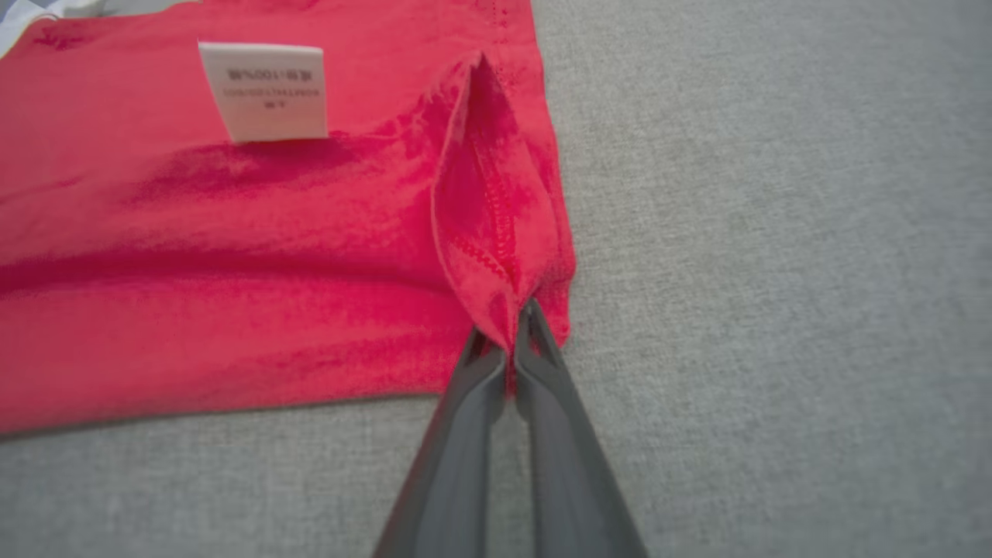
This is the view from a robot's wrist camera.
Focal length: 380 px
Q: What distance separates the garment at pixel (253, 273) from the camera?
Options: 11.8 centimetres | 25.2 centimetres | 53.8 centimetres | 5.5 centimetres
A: 11.8 centimetres
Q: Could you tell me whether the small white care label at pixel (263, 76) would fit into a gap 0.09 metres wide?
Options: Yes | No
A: Yes
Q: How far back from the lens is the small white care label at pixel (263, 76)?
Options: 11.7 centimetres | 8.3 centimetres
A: 11.7 centimetres
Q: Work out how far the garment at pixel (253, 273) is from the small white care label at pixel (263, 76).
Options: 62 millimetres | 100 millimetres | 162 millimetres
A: 62 millimetres
